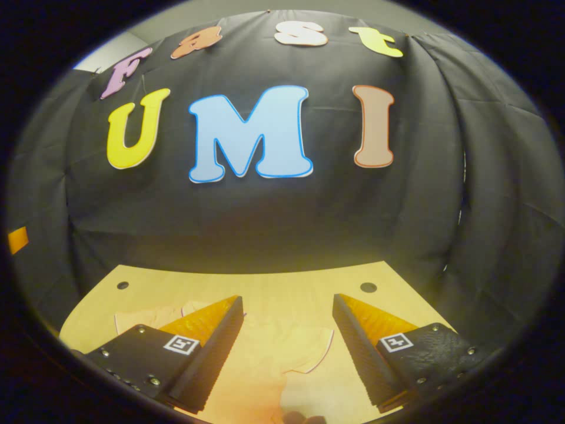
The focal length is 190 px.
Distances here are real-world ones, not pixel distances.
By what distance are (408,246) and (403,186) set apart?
0.826 ft

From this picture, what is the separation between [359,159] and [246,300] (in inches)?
22.84

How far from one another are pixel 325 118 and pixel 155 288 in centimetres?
82.7

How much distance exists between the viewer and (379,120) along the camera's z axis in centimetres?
48.9

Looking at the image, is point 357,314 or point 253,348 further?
point 253,348

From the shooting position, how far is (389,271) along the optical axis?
560 millimetres

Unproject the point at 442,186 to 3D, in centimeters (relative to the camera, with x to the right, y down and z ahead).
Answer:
(59.2, -11.4, 51.0)

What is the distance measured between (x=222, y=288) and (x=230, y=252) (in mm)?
139

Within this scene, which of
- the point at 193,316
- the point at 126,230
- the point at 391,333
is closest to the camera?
the point at 391,333

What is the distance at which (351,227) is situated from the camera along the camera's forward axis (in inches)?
23.19

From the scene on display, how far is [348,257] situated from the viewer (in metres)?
0.621

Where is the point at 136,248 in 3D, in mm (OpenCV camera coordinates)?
(-569, 156, 560)

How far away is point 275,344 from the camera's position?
31.2 cm

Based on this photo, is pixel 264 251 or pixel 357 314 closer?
pixel 357 314

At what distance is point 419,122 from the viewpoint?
47.9 cm

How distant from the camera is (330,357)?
265 millimetres

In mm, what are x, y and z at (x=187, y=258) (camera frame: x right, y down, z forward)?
(-337, 185, 589)

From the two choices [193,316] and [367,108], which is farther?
[367,108]

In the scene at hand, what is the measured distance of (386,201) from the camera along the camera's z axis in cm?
56.8

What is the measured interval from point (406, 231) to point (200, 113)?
82.3 centimetres

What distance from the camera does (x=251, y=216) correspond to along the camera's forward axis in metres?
0.556

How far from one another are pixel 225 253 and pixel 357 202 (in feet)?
1.533

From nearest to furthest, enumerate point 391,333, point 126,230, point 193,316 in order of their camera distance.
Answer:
point 391,333
point 193,316
point 126,230
